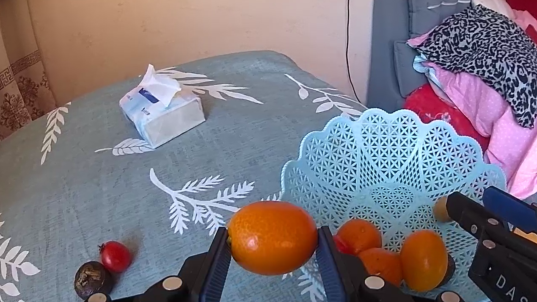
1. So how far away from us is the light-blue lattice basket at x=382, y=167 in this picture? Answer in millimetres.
265 millimetres
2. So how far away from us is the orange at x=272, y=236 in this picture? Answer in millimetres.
103 millimetres
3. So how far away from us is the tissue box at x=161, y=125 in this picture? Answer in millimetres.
323 millimetres
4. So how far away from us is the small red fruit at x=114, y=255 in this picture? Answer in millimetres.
192 millimetres
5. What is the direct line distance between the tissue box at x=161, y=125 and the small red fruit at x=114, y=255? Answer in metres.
0.188 metres
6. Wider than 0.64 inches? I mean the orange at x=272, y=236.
Yes
